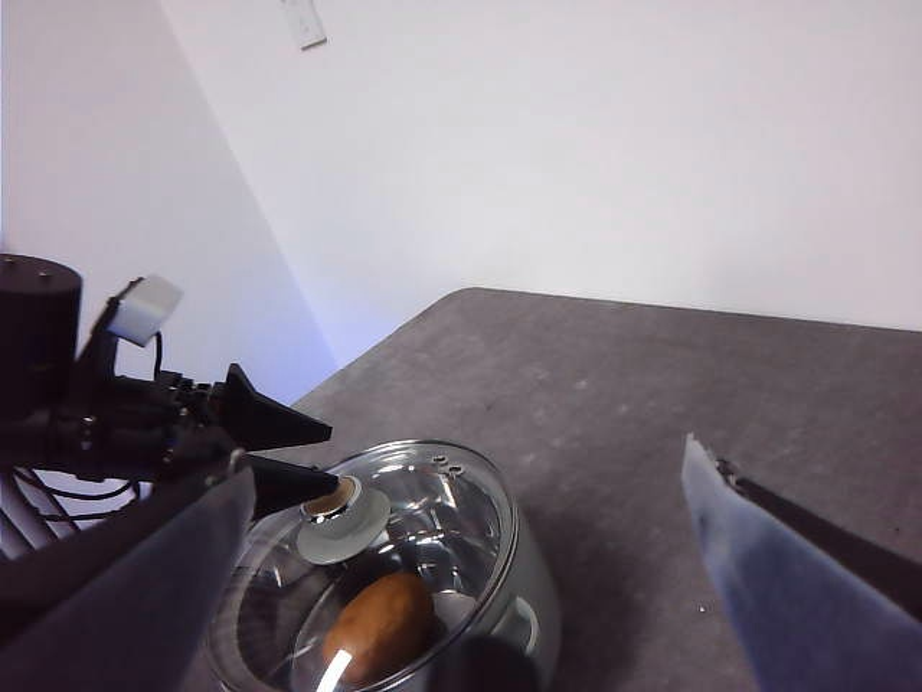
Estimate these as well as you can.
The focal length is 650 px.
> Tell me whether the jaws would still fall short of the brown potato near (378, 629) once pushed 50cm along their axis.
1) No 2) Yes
1
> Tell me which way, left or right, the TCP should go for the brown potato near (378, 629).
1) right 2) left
2
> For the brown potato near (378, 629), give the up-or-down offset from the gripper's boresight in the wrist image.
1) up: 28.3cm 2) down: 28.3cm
2
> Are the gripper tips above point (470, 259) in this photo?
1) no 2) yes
1
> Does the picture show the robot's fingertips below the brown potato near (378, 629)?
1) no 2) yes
1
